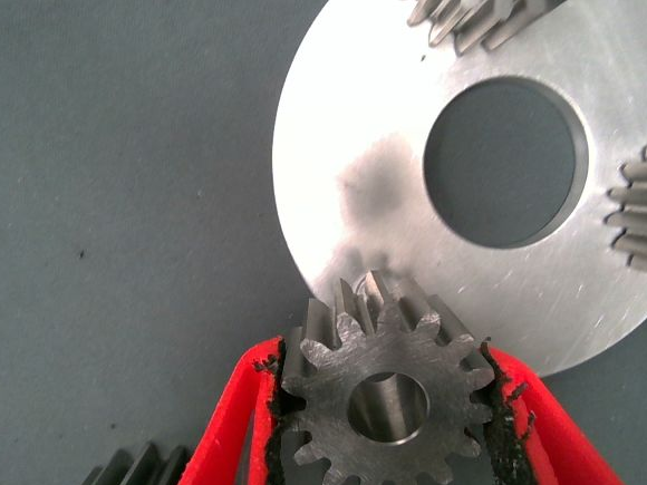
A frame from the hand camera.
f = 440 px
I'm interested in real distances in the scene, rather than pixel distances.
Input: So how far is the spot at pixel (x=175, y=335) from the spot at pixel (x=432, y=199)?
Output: 92 millimeters
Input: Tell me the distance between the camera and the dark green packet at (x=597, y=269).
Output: no dark green packet in this image
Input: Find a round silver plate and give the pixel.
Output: (x=340, y=147)
